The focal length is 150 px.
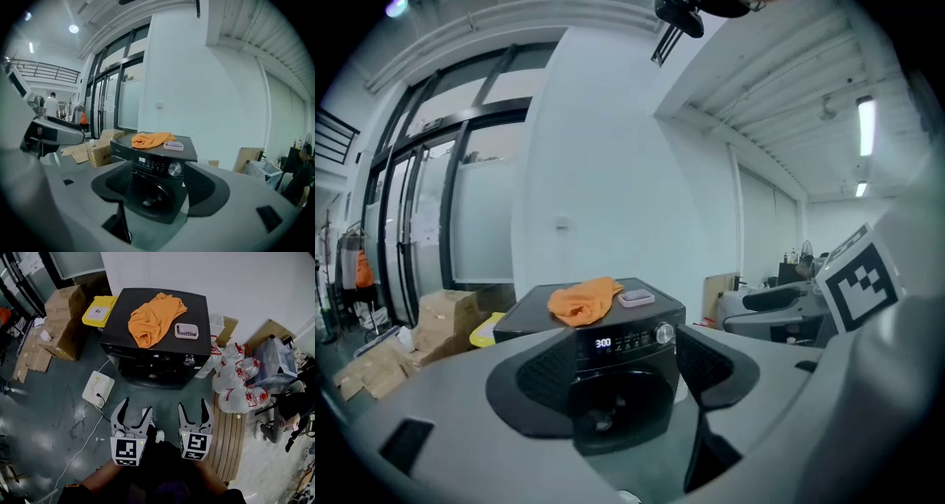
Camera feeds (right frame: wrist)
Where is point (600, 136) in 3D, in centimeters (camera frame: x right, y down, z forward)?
(-25.0, -100.3, 106.6)

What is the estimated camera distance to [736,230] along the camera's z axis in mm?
1632

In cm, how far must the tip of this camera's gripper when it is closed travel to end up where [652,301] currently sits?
44.3

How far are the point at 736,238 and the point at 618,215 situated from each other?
1517mm

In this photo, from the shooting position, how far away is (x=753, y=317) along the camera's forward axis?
132mm

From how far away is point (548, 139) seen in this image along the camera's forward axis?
94.3cm

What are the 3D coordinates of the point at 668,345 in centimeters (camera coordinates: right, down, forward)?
(12.9, 30.6, 44.4)

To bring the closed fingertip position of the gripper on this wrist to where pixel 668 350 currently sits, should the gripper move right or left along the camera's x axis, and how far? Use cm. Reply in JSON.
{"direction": "right", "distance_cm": 12.3}

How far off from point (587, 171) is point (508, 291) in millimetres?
1412

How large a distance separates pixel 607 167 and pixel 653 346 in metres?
1.233

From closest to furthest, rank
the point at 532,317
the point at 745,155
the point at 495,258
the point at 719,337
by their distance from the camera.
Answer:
the point at 719,337 → the point at 532,317 → the point at 495,258 → the point at 745,155

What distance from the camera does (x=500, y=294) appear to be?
1238mm

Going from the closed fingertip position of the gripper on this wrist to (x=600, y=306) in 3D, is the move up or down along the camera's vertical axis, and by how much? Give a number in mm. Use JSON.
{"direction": "down", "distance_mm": 107}

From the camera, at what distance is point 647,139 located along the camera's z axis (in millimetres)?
1197

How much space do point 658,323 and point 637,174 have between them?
1170 millimetres

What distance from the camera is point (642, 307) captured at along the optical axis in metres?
0.484

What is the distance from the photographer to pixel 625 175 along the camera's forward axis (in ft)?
3.792

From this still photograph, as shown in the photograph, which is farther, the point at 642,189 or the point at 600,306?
the point at 642,189

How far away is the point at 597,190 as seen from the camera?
109.8cm

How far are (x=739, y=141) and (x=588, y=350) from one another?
2848 mm

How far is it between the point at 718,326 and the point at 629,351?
161.9cm

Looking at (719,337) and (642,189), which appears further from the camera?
(642,189)

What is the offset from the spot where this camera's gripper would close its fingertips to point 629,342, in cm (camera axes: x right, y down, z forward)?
(-1.0, 20.5, 28.2)

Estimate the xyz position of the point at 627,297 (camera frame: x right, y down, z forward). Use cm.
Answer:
(-1.0, 15.5, 52.2)

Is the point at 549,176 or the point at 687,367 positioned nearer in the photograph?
the point at 687,367

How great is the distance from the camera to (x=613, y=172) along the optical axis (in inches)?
44.27

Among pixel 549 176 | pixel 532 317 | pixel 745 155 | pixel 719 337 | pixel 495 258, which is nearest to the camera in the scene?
pixel 719 337
